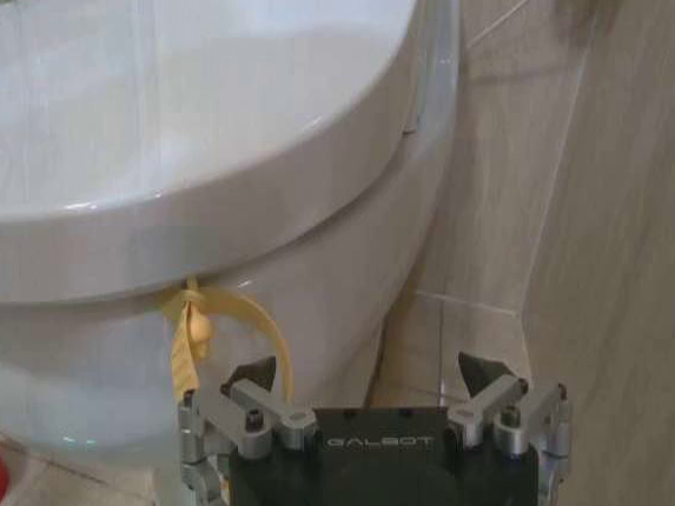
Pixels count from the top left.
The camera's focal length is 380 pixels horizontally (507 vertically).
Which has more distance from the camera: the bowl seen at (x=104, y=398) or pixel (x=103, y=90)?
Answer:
The farther one is pixel (x=103, y=90).
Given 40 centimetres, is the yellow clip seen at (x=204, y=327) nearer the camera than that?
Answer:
Yes.
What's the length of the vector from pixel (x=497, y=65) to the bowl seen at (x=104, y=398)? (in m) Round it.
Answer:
Close to 0.78 metres.
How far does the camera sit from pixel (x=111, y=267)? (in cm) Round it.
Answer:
Around 18 centimetres.
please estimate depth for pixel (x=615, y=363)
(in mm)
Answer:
Around 471 millimetres.
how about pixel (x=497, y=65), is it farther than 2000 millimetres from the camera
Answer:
No.
